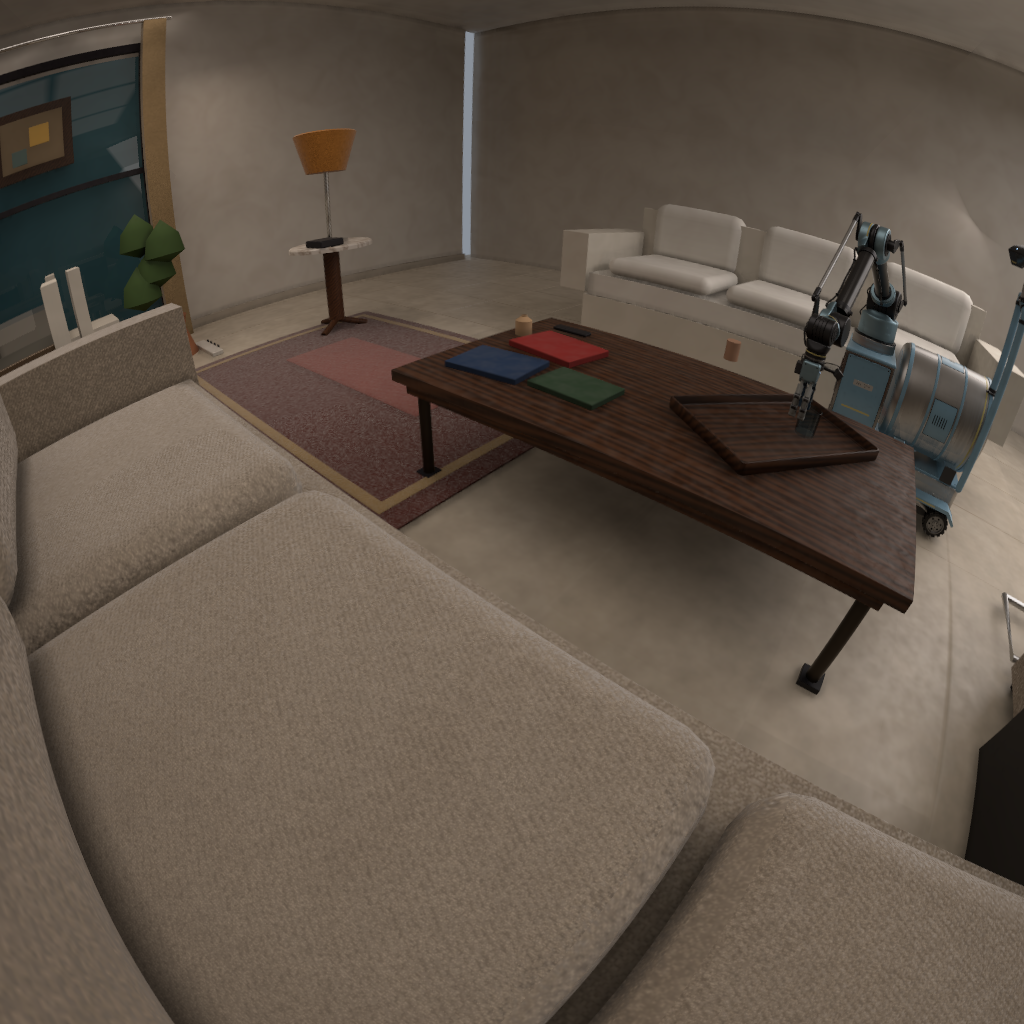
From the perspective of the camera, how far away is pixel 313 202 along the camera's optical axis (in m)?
4.073

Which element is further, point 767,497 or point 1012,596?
point 1012,596

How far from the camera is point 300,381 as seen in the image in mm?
2532

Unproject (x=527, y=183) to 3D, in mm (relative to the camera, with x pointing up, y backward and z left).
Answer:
(3891, -5015, -184)

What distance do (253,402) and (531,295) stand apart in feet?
9.210

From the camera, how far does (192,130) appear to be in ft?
9.066

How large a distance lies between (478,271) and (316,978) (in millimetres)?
5841

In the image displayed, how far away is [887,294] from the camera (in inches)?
56.00

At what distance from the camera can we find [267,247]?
155.81 inches

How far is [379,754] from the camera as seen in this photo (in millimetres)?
406

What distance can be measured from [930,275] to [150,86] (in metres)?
6.600

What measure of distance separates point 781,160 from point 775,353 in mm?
2549

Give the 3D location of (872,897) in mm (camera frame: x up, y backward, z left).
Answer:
(-345, -265, -323)

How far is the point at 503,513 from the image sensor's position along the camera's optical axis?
1.659 meters

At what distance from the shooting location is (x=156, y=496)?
706 mm

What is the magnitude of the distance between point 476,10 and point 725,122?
9.672ft

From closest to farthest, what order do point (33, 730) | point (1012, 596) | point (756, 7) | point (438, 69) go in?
point (33, 730) → point (1012, 596) → point (756, 7) → point (438, 69)

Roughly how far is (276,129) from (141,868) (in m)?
5.323

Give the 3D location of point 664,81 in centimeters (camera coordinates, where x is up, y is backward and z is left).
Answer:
(420.8, -342.1, -149.1)

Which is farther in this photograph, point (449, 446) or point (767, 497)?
point (449, 446)

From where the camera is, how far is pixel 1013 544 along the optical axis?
61.82 inches

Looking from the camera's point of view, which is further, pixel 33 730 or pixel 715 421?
pixel 715 421

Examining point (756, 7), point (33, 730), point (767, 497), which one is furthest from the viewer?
point (756, 7)
